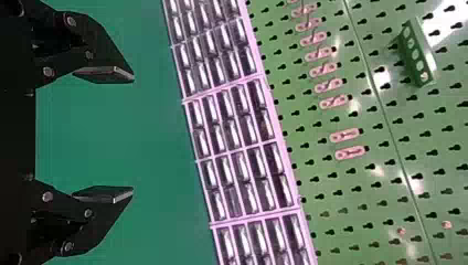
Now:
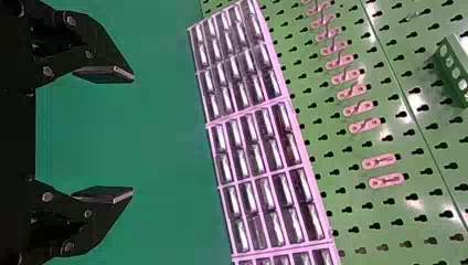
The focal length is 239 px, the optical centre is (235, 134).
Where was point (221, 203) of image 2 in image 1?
[199, 177]
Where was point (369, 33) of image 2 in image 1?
[342, 11]
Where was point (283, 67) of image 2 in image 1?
[259, 43]
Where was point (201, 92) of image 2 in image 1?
[177, 67]
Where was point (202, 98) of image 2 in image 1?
[178, 74]
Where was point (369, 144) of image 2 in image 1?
[336, 119]
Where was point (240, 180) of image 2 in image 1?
[216, 154]
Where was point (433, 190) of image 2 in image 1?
[387, 160]
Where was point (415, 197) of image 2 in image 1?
[373, 166]
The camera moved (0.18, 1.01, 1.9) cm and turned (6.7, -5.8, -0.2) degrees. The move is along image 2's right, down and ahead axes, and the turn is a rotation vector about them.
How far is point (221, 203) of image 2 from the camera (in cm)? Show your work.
In image 1: (199, 177)
Lens distortion: small
Corrected for the turn = (199, 177) rotated by (-6.7, 5.8, 0.2) degrees = (223, 206)
Disparity in y = 206 − 203 = 3 px, too small to triangulate
Depth ≈ 58.6 cm
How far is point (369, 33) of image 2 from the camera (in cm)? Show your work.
In image 1: (342, 11)
Lens distortion: small
Corrected for the turn = (342, 11) rotated by (-6.7, 5.8, 0.2) degrees = (366, 40)
Disparity in y = 40 − 33 = 7 px, too small to triangulate
Depth ≈ 67.7 cm
